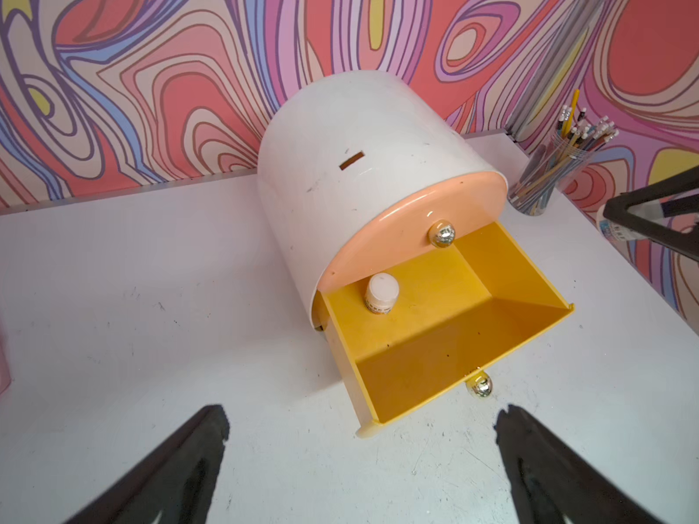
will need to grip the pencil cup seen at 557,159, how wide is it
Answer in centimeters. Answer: Around 8.0 cm across.
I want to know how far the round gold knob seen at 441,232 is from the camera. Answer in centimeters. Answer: Estimated at 24.9 cm.
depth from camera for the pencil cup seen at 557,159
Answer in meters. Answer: It's 0.514 m away.
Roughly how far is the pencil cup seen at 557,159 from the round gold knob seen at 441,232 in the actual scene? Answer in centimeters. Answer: Just about 40.9 cm.
